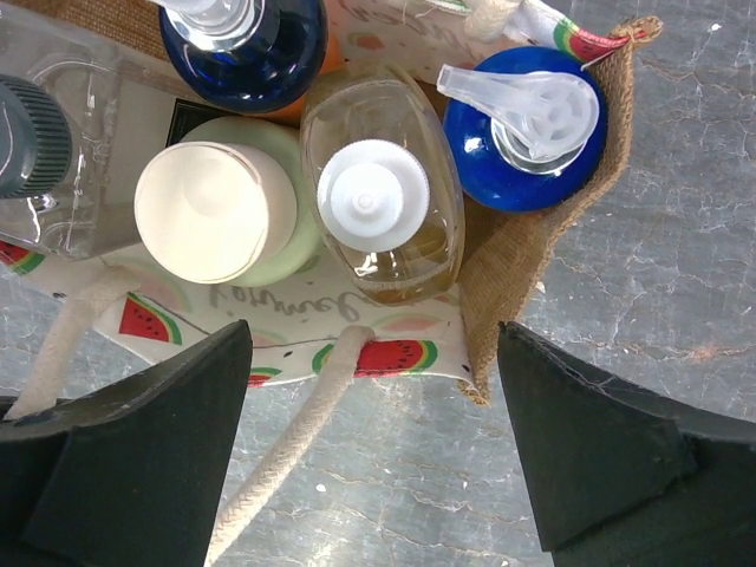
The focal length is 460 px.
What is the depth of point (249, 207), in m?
0.149
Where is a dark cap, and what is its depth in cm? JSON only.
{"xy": [36, 132], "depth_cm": 12.7}
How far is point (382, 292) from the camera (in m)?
0.163
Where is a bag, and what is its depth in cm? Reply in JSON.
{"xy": [295, 315], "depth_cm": 21.1}
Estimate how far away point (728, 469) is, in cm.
5.3
